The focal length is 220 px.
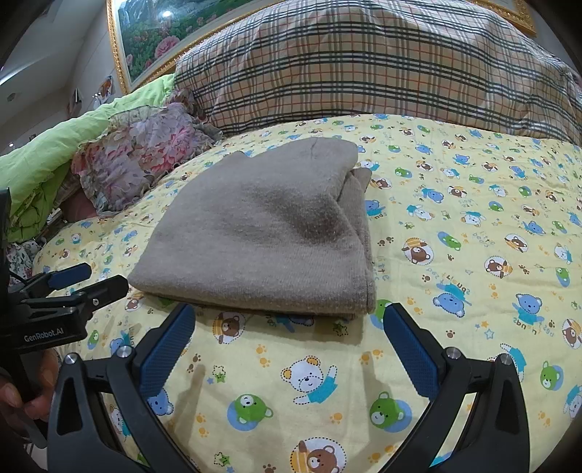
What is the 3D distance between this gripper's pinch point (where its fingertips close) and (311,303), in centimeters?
1.6

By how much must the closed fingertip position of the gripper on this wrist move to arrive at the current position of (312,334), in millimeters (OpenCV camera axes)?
(16, 32, 21)

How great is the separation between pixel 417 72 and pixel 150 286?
77.0cm

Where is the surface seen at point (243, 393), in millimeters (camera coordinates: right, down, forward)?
(-30, 101, 119)

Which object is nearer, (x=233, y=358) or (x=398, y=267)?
(x=233, y=358)

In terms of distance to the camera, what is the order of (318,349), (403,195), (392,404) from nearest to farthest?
(392,404), (318,349), (403,195)

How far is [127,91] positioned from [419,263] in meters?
1.64

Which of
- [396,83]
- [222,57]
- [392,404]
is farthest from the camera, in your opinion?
[222,57]

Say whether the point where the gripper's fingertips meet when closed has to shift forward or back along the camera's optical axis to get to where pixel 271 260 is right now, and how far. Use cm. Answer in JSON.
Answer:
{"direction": "forward", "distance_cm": 3.8}

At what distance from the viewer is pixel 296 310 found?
143 mm

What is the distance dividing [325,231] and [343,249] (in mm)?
22

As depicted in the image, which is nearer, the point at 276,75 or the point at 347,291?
the point at 347,291

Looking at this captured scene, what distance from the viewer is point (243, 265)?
16.6 cm

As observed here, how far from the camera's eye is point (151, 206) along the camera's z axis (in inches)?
16.35

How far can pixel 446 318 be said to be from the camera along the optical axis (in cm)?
13.3

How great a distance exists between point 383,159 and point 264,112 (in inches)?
22.28

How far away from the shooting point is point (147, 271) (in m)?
0.19

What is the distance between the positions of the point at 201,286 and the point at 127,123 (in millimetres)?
581

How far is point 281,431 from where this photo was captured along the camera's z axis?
0.313 feet

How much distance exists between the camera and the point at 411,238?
203 millimetres

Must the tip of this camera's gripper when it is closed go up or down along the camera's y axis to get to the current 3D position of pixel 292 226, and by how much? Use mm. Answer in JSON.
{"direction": "up", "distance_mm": 47}

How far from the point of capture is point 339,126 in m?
0.47

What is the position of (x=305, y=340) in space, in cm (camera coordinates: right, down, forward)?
(1.2, 7.2, 14.8)

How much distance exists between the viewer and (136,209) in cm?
42.7

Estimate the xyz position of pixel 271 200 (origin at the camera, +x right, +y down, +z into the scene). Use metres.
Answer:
(-0.016, -0.034, 0.197)

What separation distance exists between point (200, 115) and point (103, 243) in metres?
0.67

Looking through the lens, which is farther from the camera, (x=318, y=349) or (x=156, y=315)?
(x=156, y=315)
